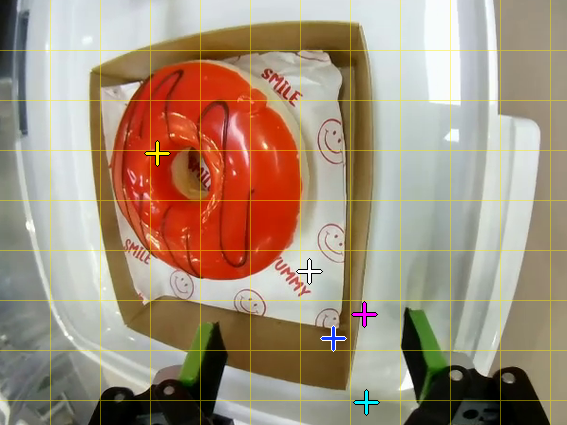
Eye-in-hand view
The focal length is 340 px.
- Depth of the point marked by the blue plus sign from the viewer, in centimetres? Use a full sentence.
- From where the picture was taken, the point marked by the blue plus sign is about 15.7 centimetres away.
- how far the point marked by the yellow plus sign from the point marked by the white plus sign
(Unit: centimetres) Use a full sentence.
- The straight-line distance between the point marked by the yellow plus sign and the point marked by the white plus sign is 8.6 centimetres.
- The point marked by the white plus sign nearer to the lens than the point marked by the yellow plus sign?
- no
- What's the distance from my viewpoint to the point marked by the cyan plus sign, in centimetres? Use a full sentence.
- The point marked by the cyan plus sign appears at a camera distance of 16.7 centimetres.
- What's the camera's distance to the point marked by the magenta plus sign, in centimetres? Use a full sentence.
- In camera coordinates, the point marked by the magenta plus sign has a depth of 15.4 centimetres.
